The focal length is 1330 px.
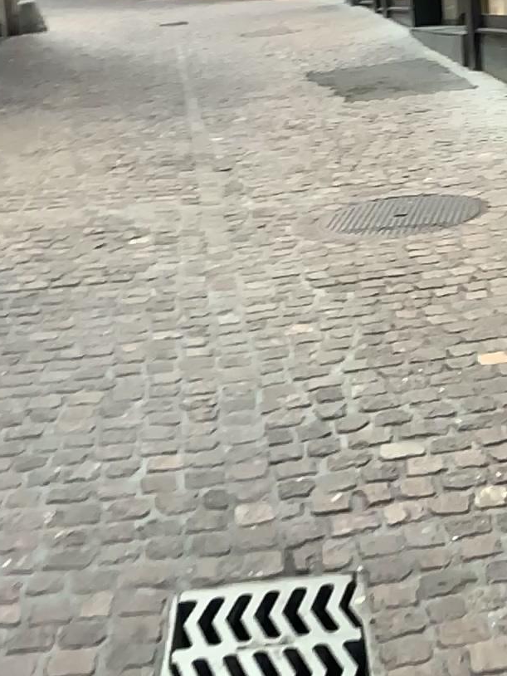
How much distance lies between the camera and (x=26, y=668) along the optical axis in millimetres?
2513

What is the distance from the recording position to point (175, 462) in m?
3.34

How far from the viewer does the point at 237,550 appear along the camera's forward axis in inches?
114

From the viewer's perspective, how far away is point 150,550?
9.59 ft

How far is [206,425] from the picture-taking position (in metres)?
3.54

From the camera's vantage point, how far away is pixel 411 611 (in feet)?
8.34
